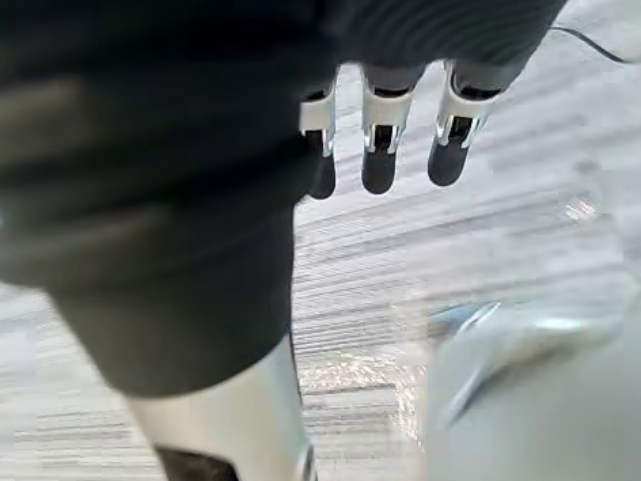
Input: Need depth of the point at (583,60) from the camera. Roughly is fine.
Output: 0.50 metres
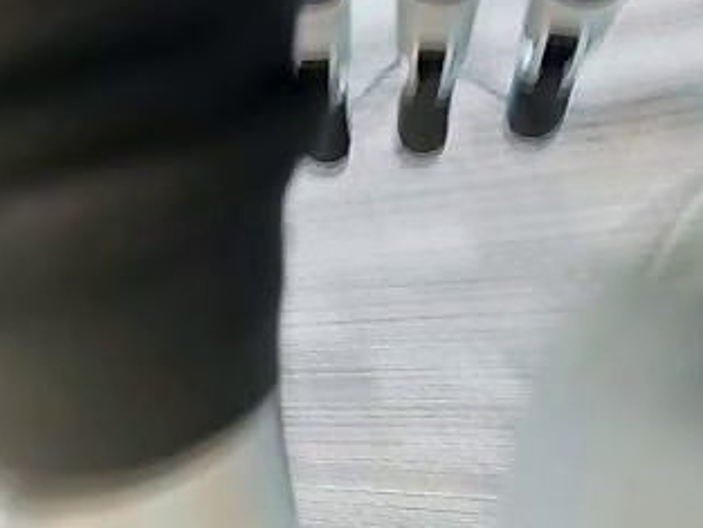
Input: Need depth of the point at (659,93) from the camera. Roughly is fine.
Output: 0.51 metres
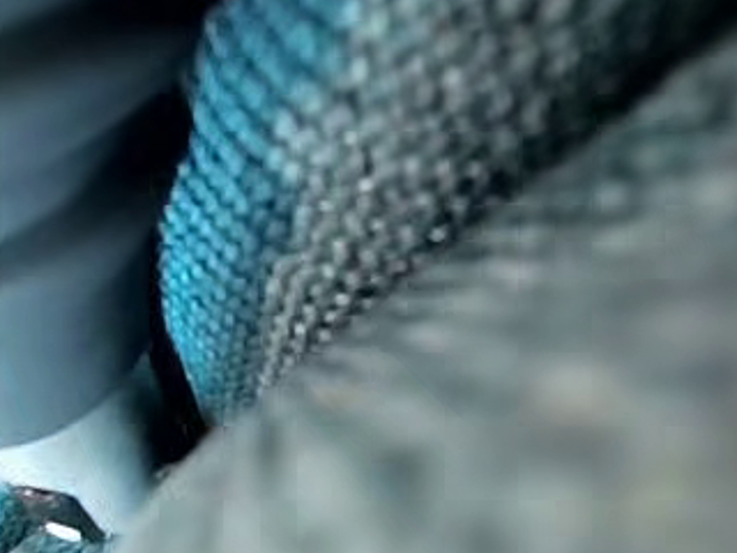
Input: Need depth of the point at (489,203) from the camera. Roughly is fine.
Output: 0.06 metres
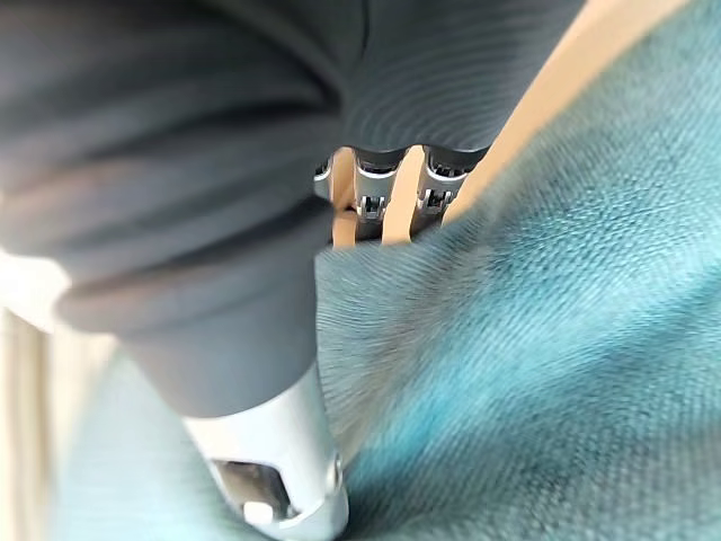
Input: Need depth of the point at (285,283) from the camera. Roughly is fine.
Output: 0.06 metres
